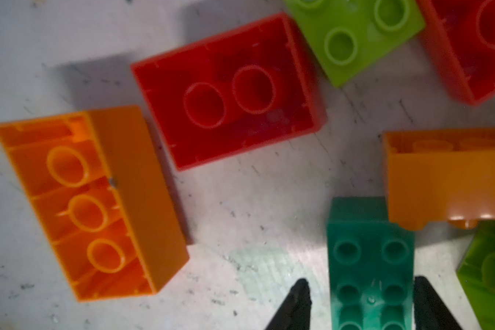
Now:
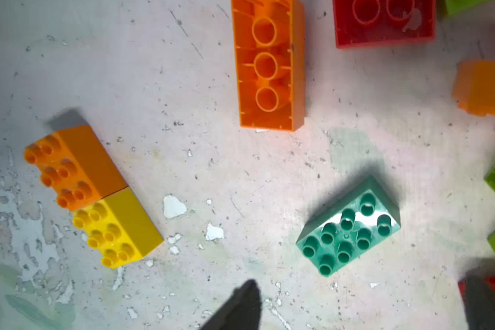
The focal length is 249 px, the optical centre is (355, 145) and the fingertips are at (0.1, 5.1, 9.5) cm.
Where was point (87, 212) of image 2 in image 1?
out of view
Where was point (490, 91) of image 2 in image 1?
[422, 199]
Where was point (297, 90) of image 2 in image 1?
[151, 229]
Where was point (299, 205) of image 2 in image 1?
out of view
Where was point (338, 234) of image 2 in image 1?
out of view
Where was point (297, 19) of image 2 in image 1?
[119, 135]
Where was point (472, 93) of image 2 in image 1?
[395, 206]
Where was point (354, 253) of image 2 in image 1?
out of view
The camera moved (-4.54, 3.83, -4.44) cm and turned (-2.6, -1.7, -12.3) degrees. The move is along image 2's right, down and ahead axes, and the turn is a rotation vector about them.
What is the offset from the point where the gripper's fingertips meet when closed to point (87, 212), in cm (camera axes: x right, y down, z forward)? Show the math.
In image 1: out of view, so can't triangulate
Estimated depth ≈ 18.0 cm
Right of the camera ≈ -19.5 cm
Down from the camera ≈ 4.5 cm
From the fingertips = (right, down, depth) − fingertips = (-19.5, 4.5, 18.0) − (0.1, 5.1, 9.5) = (-19.6, -0.6, 8.5) cm
Would closing now pinch that exact spot? no
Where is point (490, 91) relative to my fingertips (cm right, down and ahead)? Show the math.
In image 1: (422, 199)
Lens distortion: small
Without the rotation = (422, 199) rotated by (2.6, 1.7, 12.3) degrees = (417, 201)
Disparity in y = 201 − 91 = 110 px
Pixels from centre = 201 − 145 = 56 px
Depth = (focal length × move down − pixels from centre × move ahead) / disparity = (249 × 3.83 − 56 × (-4.44)) / 110 = (953.67 − (-248.64)) / 110 = 1202.31 / 110 = 10.9 cm
Right of the camera ≈ 5.9 cm
Down from the camera ≈ -2.2 cm
From the fingertips = (right, down, depth) − fingertips = (5.9, -2.2, 10.9) − (0.1, 5.1, 9.5) = (5.8, -7.3, 1.4) cm
Would closing now pinch that exact spot? no
